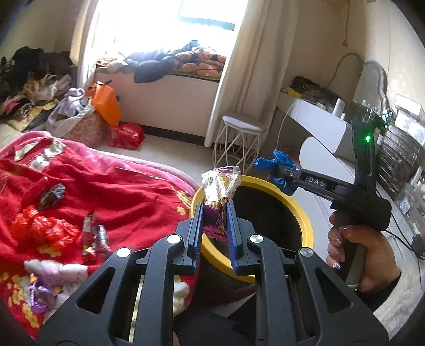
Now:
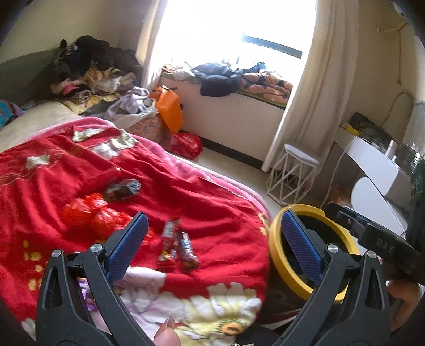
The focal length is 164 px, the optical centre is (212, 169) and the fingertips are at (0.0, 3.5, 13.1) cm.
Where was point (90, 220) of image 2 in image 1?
[28, 230]
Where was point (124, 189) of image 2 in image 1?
[51, 195]
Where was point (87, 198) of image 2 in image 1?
[24, 211]
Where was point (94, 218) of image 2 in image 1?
[31, 227]
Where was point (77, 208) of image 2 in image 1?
[17, 222]
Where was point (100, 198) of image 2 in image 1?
[33, 209]
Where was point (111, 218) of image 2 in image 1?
[41, 224]
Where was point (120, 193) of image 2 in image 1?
[50, 199]
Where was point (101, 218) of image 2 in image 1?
[34, 226]
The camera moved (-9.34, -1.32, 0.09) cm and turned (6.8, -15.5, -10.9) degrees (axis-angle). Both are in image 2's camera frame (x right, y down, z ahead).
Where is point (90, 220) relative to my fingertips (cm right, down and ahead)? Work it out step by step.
Same point in image 1: (28, 230)
Lens distortion: too large to triangulate
Depth by eye ≈ 18.4 cm
Right of the camera ≈ -18.2 cm
Down from the camera ≈ 7.5 cm
Offset = (right, down, depth) − fingertips = (-18.2, 7.5, 18.4) − (0.0, 3.5, 13.1) = (-18.2, 4.0, 5.3) cm
Between the fingers? no
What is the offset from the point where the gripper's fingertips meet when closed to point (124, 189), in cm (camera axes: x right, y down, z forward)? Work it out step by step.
Same point in image 1: (51, 195)
Lens distortion: too large to triangulate
Depth by eye ≈ 26.7 cm
Right of the camera ≈ -16.0 cm
Down from the camera ≈ 3.6 cm
Offset = (right, down, depth) − fingertips = (-16.0, 3.6, 26.7) − (0.0, 3.5, 13.1) = (-16.0, 0.1, 13.6) cm
Between the fingers? no
